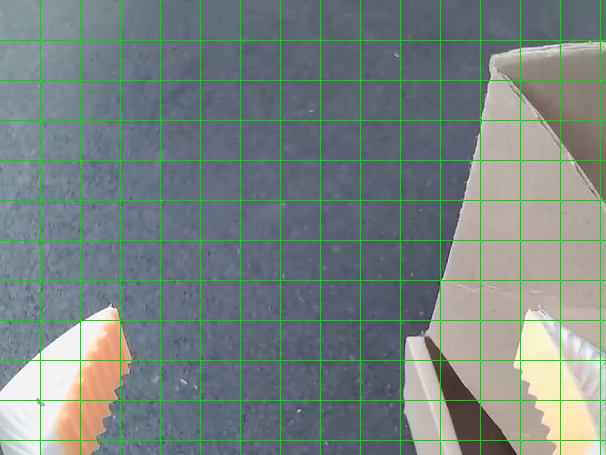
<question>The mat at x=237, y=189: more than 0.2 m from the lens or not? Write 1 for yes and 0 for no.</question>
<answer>1</answer>
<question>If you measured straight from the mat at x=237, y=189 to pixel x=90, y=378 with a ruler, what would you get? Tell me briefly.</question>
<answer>Around 0.209 m.</answer>
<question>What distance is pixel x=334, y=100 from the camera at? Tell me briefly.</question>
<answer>I'd say 0.324 m.</answer>
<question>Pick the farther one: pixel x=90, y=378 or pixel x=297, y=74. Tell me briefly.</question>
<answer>Pixel x=297, y=74 lies farther out.</answer>
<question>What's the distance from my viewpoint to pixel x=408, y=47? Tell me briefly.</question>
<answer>Estimated at 0.339 m.</answer>
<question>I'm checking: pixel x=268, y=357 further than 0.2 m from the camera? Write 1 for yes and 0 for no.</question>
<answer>1</answer>
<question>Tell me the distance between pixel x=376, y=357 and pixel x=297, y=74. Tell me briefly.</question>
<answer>Roughly 0.189 m in a straight line.</answer>
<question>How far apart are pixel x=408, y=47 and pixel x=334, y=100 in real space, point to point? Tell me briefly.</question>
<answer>My estimate is 0.070 m.</answer>
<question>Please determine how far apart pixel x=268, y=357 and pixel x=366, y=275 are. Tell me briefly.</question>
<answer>Roughly 0.068 m in a straight line.</answer>
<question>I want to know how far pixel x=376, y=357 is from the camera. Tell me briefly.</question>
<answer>It's roughly 0.262 m from the lens.</answer>
